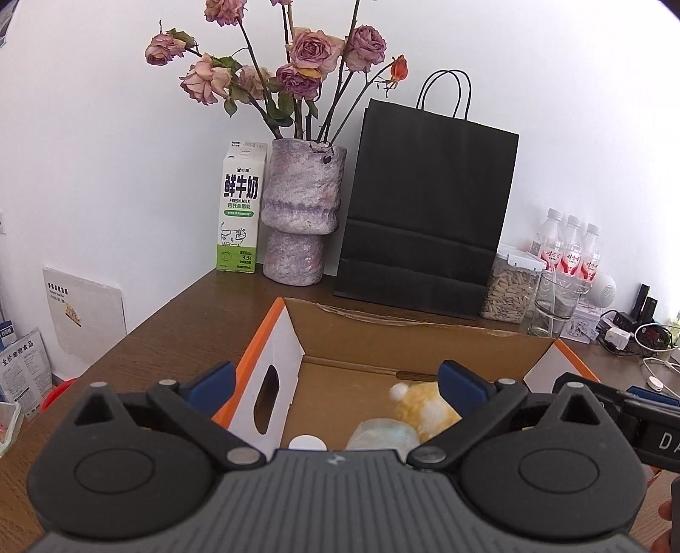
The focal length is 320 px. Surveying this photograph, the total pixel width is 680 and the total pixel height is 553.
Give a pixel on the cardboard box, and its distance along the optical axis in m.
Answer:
[425, 336], 0.324 m

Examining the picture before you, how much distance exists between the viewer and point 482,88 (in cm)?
48.7

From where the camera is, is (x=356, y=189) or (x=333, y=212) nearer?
(x=356, y=189)

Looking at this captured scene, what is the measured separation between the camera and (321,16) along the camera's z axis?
1.527 ft

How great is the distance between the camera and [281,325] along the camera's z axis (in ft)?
0.949

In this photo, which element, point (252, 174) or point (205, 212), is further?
point (205, 212)

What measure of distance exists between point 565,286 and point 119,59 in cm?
113.2

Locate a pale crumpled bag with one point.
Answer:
[383, 436]

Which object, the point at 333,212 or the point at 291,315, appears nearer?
the point at 291,315

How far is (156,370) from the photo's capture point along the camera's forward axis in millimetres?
278

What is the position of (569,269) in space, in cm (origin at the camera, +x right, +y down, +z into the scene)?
(48.4, -3.2, 53.3)

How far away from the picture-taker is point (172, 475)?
0.047m

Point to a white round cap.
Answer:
(307, 443)

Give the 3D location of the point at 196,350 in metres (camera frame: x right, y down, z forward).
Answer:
(-0.157, 0.074, 0.324)

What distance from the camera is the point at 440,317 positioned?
1.703 feet

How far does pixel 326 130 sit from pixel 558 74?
54.0 centimetres

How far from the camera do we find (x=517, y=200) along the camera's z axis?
553 millimetres

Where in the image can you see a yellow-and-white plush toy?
[427, 409]

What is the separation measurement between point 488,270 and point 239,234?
17.00 inches

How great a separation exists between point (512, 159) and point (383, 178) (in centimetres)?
21.7

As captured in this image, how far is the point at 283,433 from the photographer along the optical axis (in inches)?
9.42
